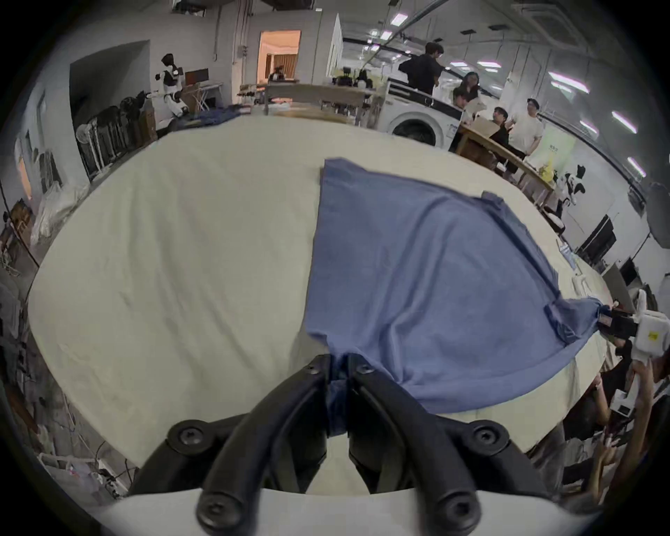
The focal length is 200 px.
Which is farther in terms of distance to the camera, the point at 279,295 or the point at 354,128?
the point at 354,128

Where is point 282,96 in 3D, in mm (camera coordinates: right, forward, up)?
(-396, 1086, 1285)

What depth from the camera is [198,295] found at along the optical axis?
0.183 m

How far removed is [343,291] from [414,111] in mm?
1445

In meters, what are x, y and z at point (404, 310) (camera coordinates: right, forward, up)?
(0.076, 0.208, -0.046)

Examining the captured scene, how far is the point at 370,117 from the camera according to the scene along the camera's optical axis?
1244 mm

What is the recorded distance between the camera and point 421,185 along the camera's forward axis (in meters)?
0.395

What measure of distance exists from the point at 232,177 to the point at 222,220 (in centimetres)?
13.2

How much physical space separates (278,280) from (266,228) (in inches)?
3.31

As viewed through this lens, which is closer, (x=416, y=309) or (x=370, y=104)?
(x=416, y=309)

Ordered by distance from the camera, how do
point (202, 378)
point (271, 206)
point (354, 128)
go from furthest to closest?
point (354, 128)
point (271, 206)
point (202, 378)

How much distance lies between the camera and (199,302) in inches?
7.02

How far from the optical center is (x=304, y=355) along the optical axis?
17.1 cm

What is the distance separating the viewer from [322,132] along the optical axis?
1.968 ft

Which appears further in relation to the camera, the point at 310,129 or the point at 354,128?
the point at 354,128

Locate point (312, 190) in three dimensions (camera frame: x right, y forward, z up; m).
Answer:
(-0.039, 0.325, 0.135)

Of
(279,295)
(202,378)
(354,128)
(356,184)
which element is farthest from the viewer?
(354,128)

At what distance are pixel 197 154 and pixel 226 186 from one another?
240 mm

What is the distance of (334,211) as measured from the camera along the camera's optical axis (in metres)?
0.293

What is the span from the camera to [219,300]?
0.604ft

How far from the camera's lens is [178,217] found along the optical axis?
0.241 metres

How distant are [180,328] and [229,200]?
8.23 inches

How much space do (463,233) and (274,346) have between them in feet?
1.178
